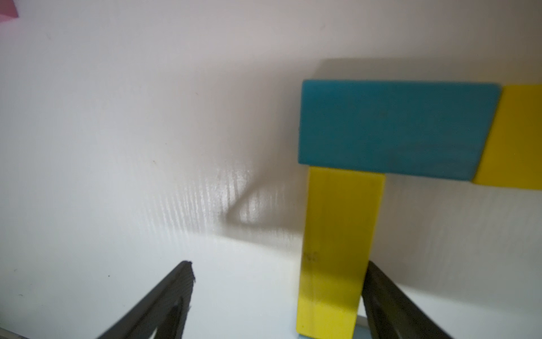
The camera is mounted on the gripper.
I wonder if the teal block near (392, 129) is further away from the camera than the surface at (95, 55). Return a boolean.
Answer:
False
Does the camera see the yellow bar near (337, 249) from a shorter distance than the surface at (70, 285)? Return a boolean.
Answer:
True
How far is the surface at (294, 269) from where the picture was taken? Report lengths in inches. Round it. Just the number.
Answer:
4
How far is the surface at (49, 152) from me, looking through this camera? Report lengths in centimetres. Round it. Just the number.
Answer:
12
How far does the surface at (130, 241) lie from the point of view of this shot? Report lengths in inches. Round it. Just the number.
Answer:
5
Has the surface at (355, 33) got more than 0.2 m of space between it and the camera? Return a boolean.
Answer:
False
